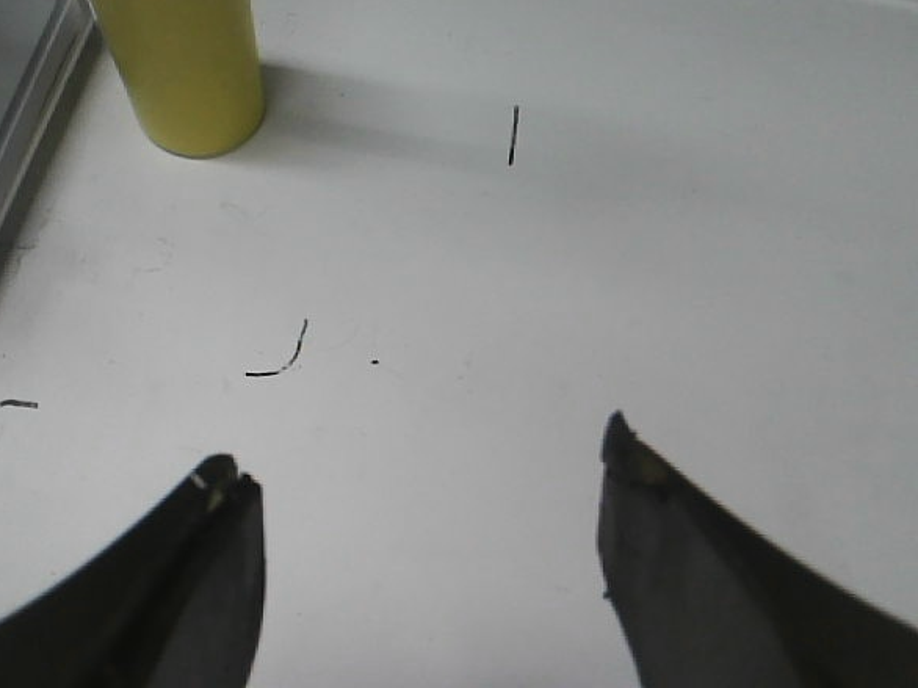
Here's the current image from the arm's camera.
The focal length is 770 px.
Query: The scale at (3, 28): left or right of the hand?
Result: For the scale, it's left.
Query: From the tips of the fingers, how far forward along the approach axis is the scale?
Result: About 0.28 m, forward only.
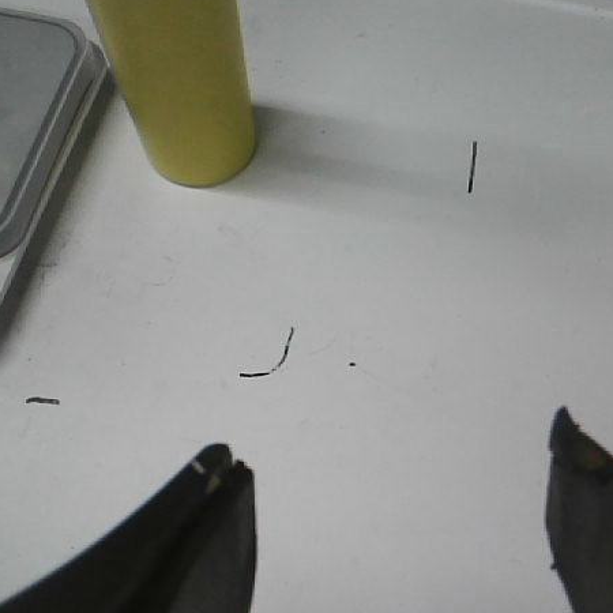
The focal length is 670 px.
Query: The cup: left or right of the hand?
Result: For the cup, it's left.
Query: From the tips of the fingers, how far forward along the approach axis is the cup?
Result: About 0.21 m, forward only.
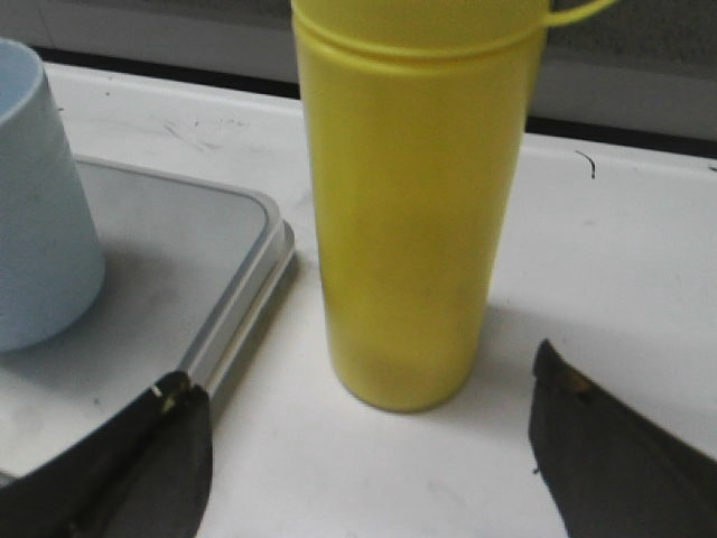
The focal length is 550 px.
Query: The scale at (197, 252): left or right of the hand?
Result: For the scale, it's left.
Query: From the tips of the fingers, how far forward along the approach axis is the scale?
Result: About 0.12 m, forward only.
